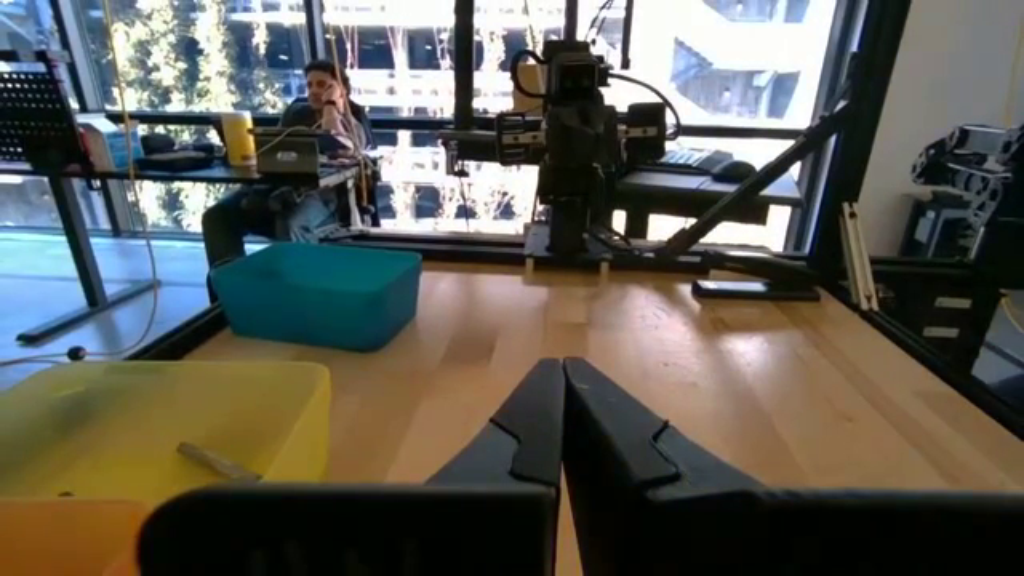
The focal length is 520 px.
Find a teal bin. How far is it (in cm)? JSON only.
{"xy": [311, 295], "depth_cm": 49.4}
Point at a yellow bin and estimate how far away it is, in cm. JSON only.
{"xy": [101, 418], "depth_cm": 34.7}
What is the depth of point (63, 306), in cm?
261.8
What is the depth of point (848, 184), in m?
0.674
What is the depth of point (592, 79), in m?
0.561
